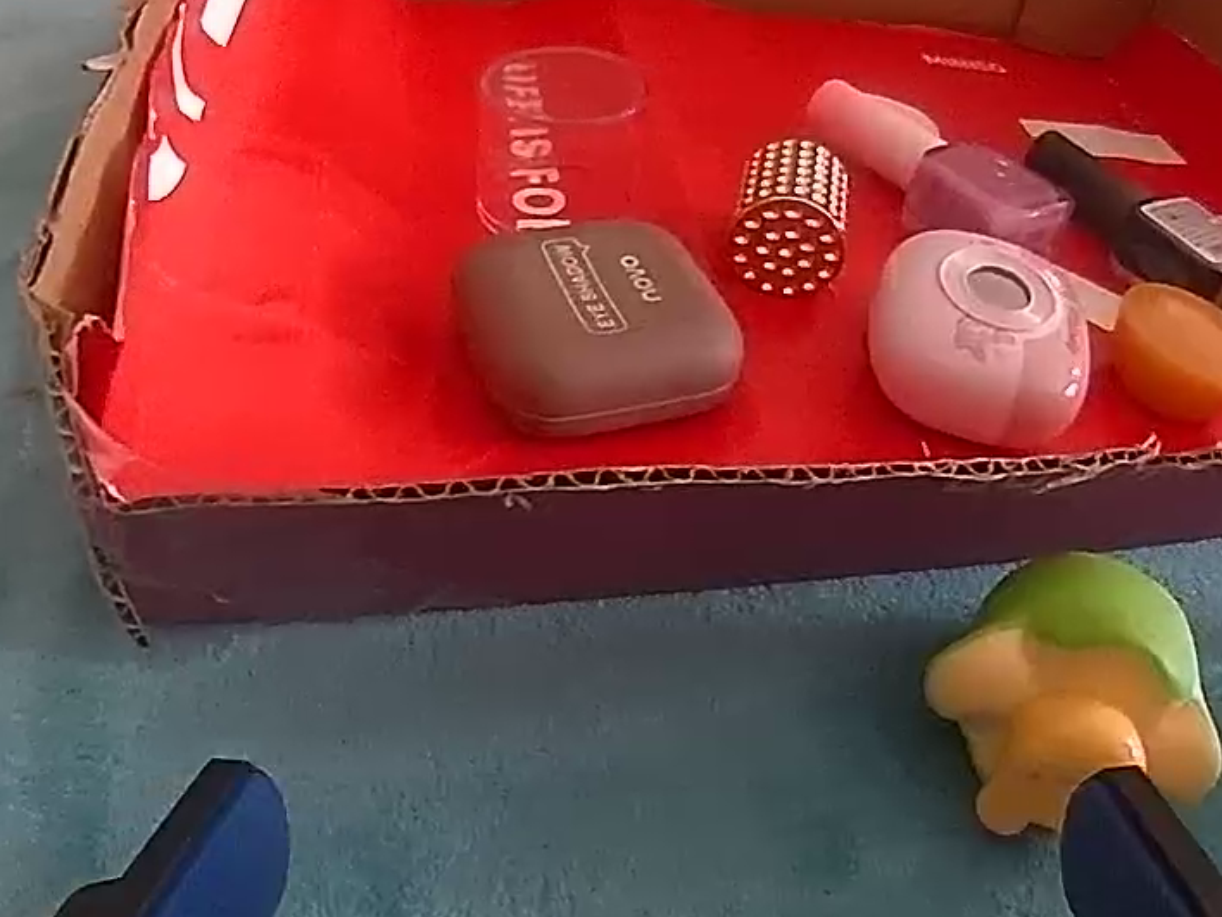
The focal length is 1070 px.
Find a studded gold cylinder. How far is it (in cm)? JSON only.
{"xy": [794, 223], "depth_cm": 21.8}
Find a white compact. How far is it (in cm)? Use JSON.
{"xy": [981, 339], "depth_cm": 19.4}
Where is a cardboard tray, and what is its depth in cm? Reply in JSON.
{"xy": [817, 534], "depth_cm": 15.8}
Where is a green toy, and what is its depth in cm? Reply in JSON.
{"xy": [1076, 681], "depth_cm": 13.9}
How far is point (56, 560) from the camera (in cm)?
15.8
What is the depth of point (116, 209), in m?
0.13
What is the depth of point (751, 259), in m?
0.23
